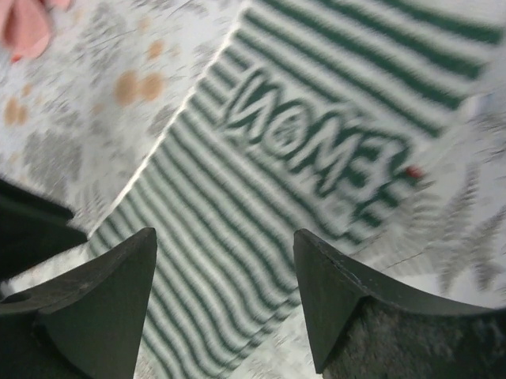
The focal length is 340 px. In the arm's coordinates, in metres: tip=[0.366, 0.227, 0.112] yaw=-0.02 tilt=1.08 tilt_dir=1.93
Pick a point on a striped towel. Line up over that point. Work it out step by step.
Striped towel: at (333, 87)
Going straight down, the gripper lands at: (317, 228)
Gap right in the picture ≈ 0.014 m
Gap up in the picture ≈ 0.100 m
Picture right, in the arm's axes = (cos(yaw), sin(yaw)) = (cos(-0.02), sin(-0.02)) = (1.000, -0.020)
Picture up, in the arm's axes = (-sin(yaw), cos(yaw)) = (0.020, 1.000)
Move = gap right × picture right + gap up × picture up = 0.014 × (1.000, -0.020) + 0.100 × (0.020, 1.000) = (0.016, 0.100) m
New position = tip + move = (0.366, 0.227) + (0.016, 0.100) = (0.382, 0.327) m
Distance to move = √(0.016² + 0.100²) = 0.101 m
Already lined up (within 0.02 m)? 0.101 ≥ 0.02, so no
